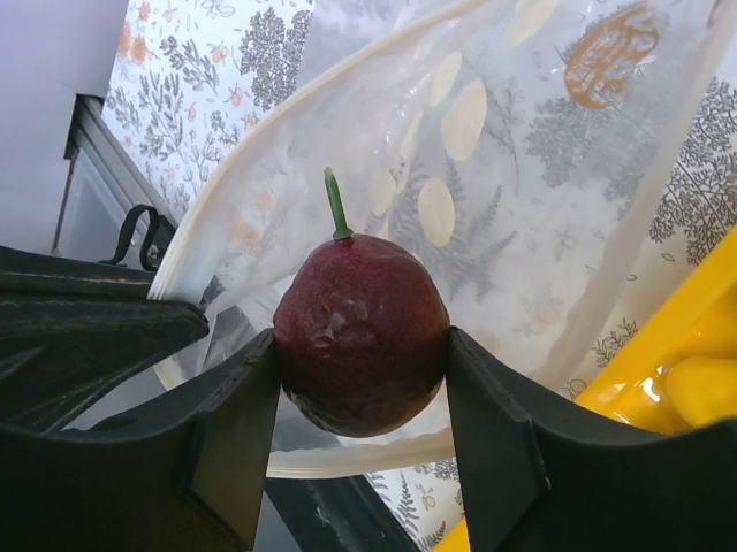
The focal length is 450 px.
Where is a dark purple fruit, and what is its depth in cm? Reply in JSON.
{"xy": [362, 324], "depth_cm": 11.7}
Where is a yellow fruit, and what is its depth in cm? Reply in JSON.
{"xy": [699, 382], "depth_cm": 18.4}
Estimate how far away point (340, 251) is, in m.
0.129
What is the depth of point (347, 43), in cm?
31.3
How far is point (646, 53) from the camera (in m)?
0.211
